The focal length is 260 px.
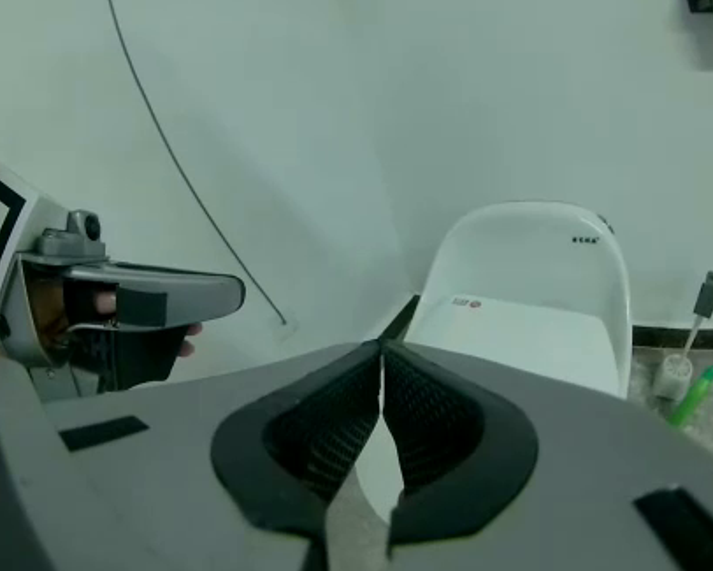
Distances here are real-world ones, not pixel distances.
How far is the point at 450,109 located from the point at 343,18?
0.544m

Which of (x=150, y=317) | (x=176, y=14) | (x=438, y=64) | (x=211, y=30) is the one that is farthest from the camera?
(x=438, y=64)

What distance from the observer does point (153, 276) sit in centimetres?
12.3

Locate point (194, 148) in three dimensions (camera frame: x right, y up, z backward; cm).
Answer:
(-37.7, 28.6, -50.0)

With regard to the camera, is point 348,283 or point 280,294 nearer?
point 280,294

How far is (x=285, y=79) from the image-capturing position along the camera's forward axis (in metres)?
0.594

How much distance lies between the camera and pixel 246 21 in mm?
464

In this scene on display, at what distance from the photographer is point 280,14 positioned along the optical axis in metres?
0.509

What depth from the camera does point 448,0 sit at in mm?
444

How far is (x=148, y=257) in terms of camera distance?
0.496 metres

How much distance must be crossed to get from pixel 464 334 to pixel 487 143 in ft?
1.880

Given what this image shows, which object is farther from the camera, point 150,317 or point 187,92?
point 187,92

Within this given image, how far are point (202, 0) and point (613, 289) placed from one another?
3.632 ft

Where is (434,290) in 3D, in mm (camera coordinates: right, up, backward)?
(170, -15, -573)

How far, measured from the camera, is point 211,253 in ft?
1.940

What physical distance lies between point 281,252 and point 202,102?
0.429 m

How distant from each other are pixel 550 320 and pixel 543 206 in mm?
219

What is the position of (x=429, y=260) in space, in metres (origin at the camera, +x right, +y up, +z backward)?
(0.297, 0.094, -1.057)

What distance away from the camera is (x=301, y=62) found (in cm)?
60.6

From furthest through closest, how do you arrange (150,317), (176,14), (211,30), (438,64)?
(438,64), (211,30), (176,14), (150,317)

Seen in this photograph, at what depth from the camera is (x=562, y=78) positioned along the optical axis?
1.369 feet

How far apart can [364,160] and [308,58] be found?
1.295 ft

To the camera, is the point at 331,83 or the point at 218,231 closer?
the point at 218,231
